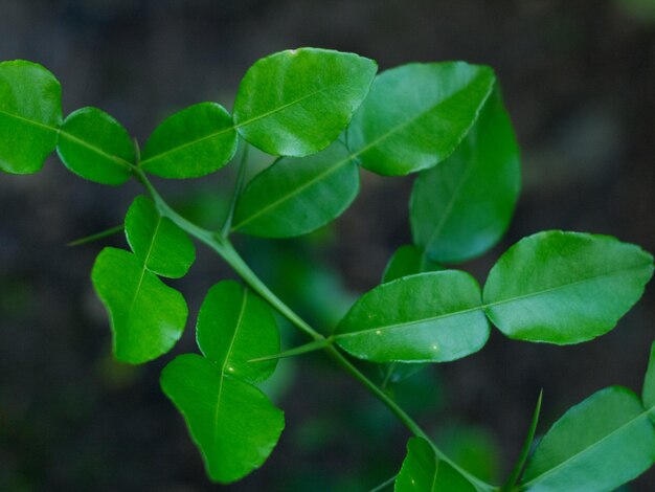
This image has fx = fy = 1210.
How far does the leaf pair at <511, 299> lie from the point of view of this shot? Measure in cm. Estimated at 37.3 cm.
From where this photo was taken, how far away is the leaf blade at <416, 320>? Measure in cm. Approximately 37.1 cm.
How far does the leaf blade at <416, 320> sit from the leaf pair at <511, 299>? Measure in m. Straight line: 0.030 m.
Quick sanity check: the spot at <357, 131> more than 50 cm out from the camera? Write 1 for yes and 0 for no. 0
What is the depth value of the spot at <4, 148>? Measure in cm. Estimated at 34.8 cm.
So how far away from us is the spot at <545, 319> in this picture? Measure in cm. About 37.1 cm from the camera.
